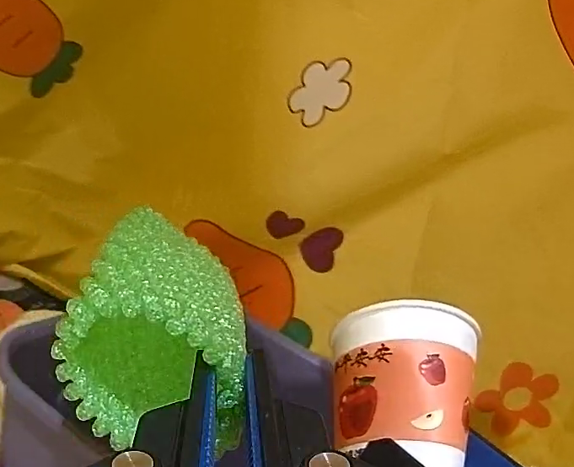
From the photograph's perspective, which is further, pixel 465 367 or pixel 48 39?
pixel 48 39

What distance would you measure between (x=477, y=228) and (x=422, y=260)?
2.40 inches

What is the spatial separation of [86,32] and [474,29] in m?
0.367

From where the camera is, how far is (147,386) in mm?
121

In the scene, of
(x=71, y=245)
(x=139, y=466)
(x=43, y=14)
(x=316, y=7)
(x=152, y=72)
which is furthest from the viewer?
(x=71, y=245)

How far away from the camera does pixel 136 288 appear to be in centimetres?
12.0

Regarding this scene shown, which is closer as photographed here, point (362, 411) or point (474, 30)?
point (362, 411)

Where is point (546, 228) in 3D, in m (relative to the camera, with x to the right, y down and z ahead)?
(0.235, -0.006, 0.422)

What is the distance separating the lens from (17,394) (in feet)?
0.714

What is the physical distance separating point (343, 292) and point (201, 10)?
0.324 meters

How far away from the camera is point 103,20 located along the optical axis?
45.7 centimetres

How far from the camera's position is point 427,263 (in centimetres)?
47.3

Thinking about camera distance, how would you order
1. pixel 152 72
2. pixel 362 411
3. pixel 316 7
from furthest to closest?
pixel 152 72, pixel 316 7, pixel 362 411

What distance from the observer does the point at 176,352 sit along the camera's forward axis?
0.121m

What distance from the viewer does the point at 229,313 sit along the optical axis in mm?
130

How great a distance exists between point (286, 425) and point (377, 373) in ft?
0.379

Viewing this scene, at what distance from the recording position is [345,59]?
45.4 centimetres

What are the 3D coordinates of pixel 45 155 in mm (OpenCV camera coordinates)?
(-257, -85, 501)

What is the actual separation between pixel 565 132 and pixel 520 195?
0.070m

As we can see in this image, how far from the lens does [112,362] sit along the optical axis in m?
0.122

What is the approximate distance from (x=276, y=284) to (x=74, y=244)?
0.246 metres

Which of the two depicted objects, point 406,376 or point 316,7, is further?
point 316,7

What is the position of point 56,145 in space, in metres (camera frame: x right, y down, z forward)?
(-0.244, -0.096, 0.505)
